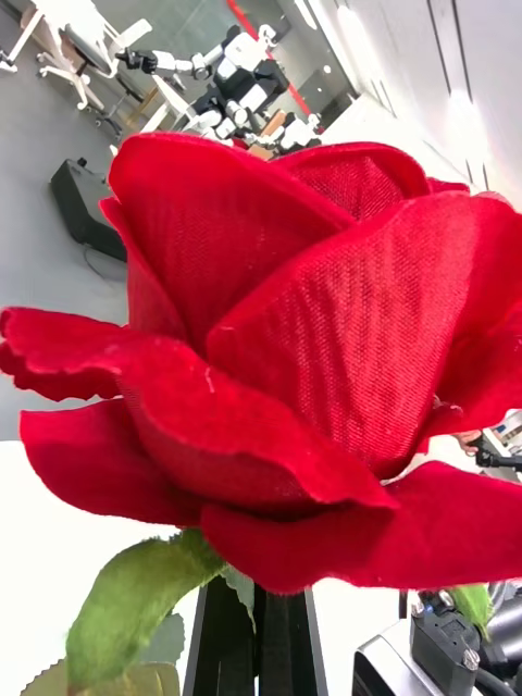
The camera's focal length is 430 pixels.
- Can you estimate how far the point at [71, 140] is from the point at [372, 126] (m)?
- Somewhere around 3.72 m.
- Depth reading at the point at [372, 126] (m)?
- Maybe 5.36 m.
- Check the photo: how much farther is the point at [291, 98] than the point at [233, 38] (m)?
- Something like 3.12 m.
